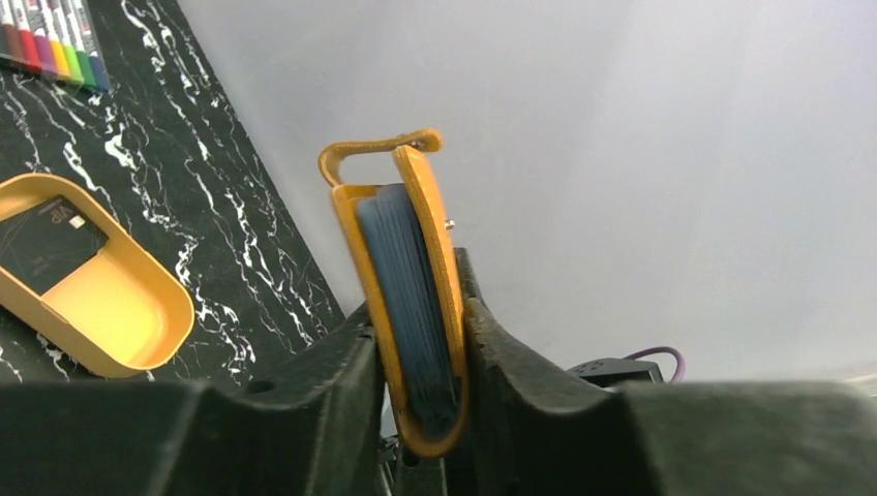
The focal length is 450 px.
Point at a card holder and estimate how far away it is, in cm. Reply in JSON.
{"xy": [357, 227], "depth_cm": 11.0}
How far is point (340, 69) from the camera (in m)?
0.68
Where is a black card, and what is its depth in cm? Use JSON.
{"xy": [47, 240], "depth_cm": 37.0}
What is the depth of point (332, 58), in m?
0.68
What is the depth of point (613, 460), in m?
0.03
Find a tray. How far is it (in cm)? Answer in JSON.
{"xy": [155, 310], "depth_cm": 45.5}
